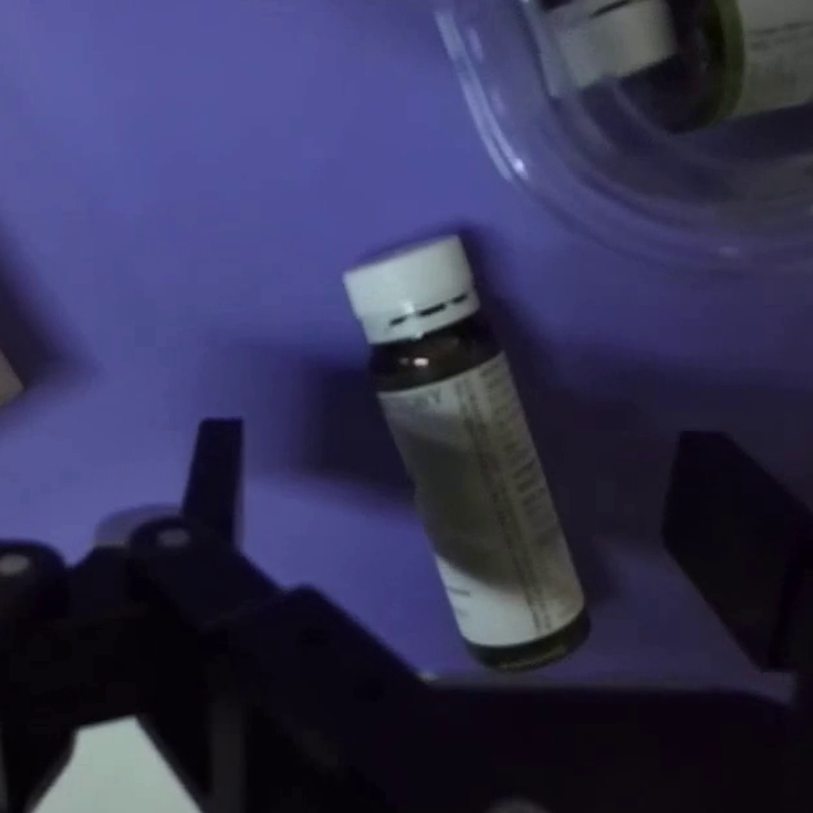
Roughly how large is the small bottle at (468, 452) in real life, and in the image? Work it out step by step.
Real span: about 7.9 cm
Endpoints: (398, 251), (542, 664)
Span in the image = sqrt((542 - 398)^2 + (664 - 251)^2) = 437 px
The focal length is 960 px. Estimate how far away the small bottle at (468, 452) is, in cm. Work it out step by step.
Depth = focal length * real span / span in the image = 960 * 7.9 / 437 = 17.4 cm
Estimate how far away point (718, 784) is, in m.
0.084
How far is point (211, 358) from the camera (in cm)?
19.1
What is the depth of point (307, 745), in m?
0.083
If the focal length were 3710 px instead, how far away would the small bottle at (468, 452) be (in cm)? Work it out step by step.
Depth = focal length * real span / span in the image = 3710 * 7.9 / 437 = 67.1 cm
